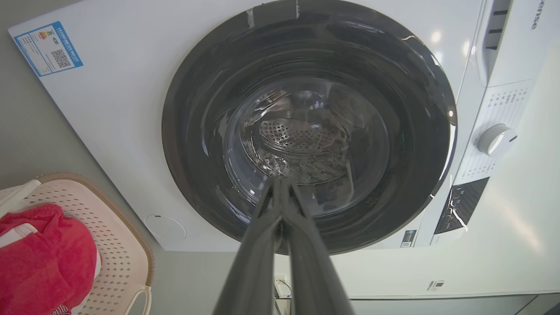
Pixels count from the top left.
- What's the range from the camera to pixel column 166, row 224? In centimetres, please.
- It's about 56.1 centimeters away.
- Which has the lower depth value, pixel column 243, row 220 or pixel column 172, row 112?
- Pixel column 172, row 112.
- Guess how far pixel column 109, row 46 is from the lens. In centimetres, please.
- 31.0 centimeters or so.
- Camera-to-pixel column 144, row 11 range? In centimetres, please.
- That's 28.1 centimeters.
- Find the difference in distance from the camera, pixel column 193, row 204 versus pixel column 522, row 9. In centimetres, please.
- I'd say 19.8 centimeters.
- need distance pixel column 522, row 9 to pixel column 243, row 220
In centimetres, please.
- The distance is about 53.0 centimeters.
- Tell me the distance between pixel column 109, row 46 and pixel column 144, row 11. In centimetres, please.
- They're about 8.1 centimeters apart.
